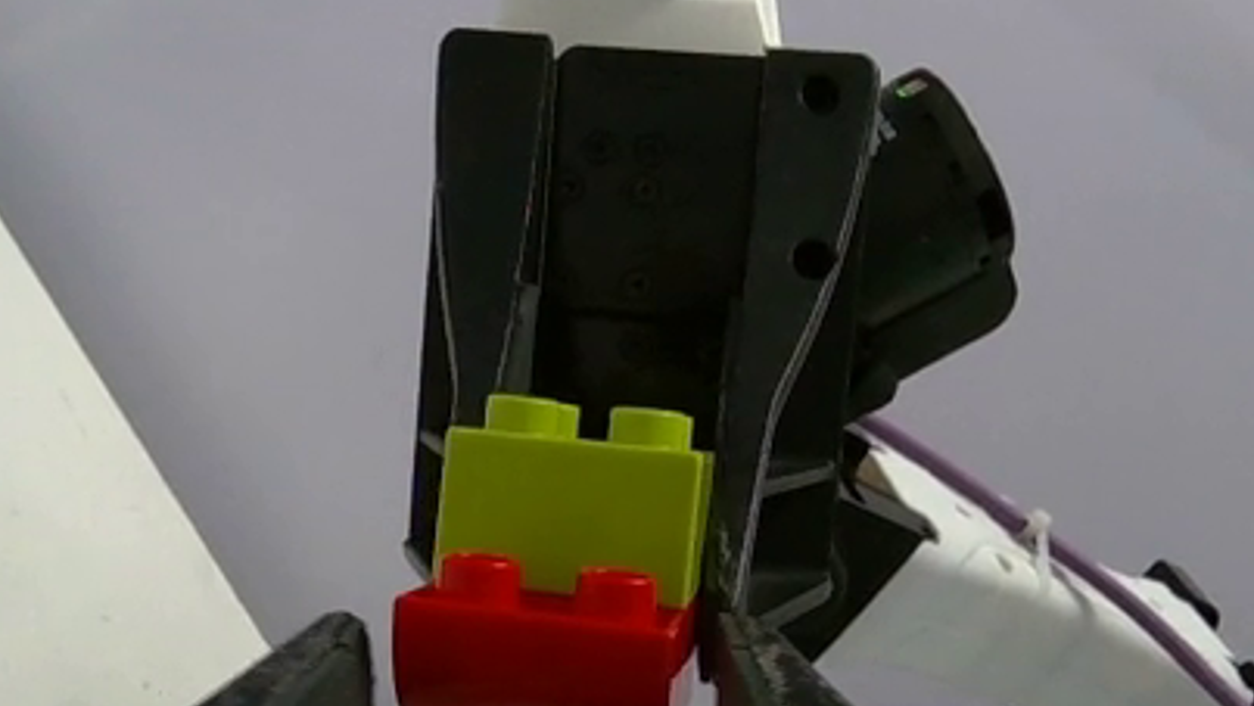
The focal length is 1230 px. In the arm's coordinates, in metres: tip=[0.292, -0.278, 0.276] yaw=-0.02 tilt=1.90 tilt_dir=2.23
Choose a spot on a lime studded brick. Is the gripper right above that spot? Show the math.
Lime studded brick: at (549, 499)
Where the gripper would land: (539, 640)
Error right in the picture ≈ -0.015 m
Error up in the picture ≈ 0.000 m
Picture right, in the arm's axes = (cos(yaw), sin(yaw)) = (cos(-0.02), sin(-0.02)) = (1.000, -0.020)
Picture up, in the arm's axes = (-sin(yaw), cos(yaw)) = (0.020, 1.000)
Move = error right × picture right + error up × picture up = -0.015 × (1.000, -0.020) + 0.000 × (0.020, 1.000) = (-0.015, 0.000) m
Target = tip + move = (0.292, -0.278) + (-0.015, 0.000) = (0.277, -0.278) m
Length of the move = √((-0.015)² + 0.000²) = 0.015 m
Lined up (within 0.02 m)? 0.015 < 0.02, so yes
